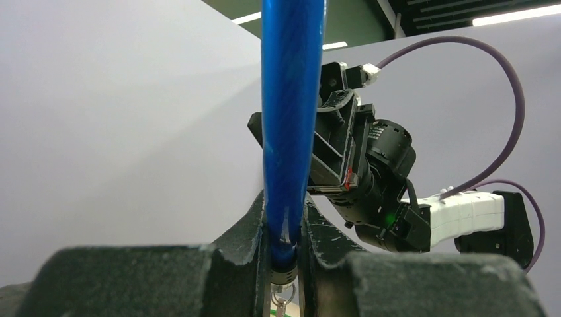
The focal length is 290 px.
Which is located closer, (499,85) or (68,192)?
(68,192)

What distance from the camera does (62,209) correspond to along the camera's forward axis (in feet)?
2.105

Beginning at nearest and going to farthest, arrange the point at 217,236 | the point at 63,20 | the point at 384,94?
the point at 217,236 < the point at 63,20 < the point at 384,94

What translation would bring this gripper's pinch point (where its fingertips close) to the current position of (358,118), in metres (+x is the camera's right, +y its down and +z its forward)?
(0.069, -0.057, 0.123)

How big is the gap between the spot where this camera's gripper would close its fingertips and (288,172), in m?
0.070

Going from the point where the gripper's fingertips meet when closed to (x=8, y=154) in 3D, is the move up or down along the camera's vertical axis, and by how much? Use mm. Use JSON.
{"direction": "up", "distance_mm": 27}

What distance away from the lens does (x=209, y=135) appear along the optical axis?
951 mm

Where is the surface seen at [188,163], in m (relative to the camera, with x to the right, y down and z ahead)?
(-0.302, 0.016, 0.897)

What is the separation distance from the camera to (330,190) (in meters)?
0.245

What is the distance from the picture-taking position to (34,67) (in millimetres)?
586

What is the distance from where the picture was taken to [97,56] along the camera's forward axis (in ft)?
2.210

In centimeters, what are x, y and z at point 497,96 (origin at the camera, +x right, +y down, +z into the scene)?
(57.5, -16.8, 76.7)

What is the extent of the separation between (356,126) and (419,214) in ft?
0.481

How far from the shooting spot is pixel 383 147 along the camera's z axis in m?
0.318

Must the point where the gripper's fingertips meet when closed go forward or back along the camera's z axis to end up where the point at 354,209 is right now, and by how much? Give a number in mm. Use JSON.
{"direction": "forward", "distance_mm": 160}

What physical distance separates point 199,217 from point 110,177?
1.031 ft

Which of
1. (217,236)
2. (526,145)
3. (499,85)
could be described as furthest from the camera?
(499,85)

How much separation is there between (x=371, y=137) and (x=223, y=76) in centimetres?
76.3

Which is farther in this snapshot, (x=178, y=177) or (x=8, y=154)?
(x=178, y=177)

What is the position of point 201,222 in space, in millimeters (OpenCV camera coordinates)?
(-279, 213, 953)

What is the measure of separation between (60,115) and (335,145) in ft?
2.188

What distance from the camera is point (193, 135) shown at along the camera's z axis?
90.1 cm

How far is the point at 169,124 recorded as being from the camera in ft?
2.739

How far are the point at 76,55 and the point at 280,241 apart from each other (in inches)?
30.07

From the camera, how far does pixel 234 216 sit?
1071mm

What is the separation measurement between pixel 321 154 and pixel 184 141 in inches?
28.71

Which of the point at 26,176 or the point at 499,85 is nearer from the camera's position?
the point at 26,176
